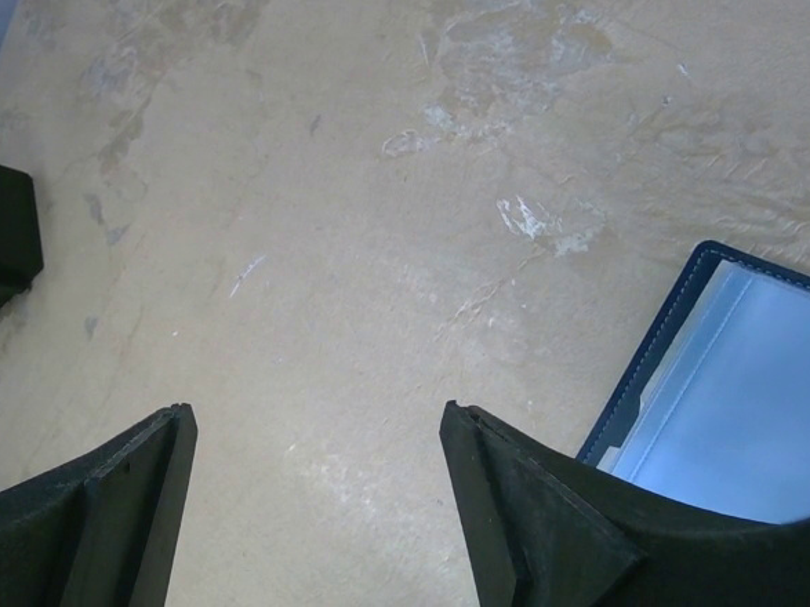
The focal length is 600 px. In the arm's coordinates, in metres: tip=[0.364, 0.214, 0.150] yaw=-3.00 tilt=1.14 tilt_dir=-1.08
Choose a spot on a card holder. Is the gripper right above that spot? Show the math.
Card holder: pixel (754, 400)
Spot straight below the gripper: (512, 399)
Offset right in the picture ≈ 0.086 m
Offset up in the picture ≈ -0.002 m
Picture right, in the arm's axes = (cos(yaw), sin(yaw)) = (cos(-3.00), sin(-3.00)) = (-0.990, -0.141)
Picture up, in the arm's axes = (-sin(yaw), cos(yaw)) = (0.141, -0.990)
Move = offset right · picture right + offset up · picture up = 0.086 · (-0.990, -0.141) + (-0.002) · (0.141, -0.990) = (-0.085, -0.010) m
New position = tip + move = (0.364, 0.214) + (-0.085, -0.010) = (0.279, 0.204) m
Distance to move = √((-0.085)² + (-0.010)²) = 0.086 m
Lined up (within 0.02 m)? 0.086 ≥ 0.02, so no
